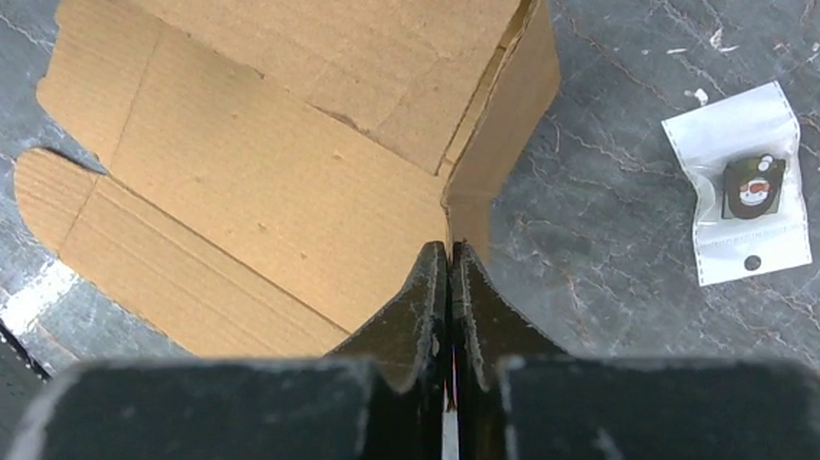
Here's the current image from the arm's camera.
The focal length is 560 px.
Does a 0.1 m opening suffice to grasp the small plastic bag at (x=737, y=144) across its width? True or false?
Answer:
True
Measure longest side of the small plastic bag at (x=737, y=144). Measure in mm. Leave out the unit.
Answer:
83
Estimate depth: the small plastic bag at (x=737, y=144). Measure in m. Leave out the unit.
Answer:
0.239
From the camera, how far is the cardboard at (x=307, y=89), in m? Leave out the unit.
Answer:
0.145
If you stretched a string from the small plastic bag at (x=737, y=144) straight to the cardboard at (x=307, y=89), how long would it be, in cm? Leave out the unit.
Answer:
18.5
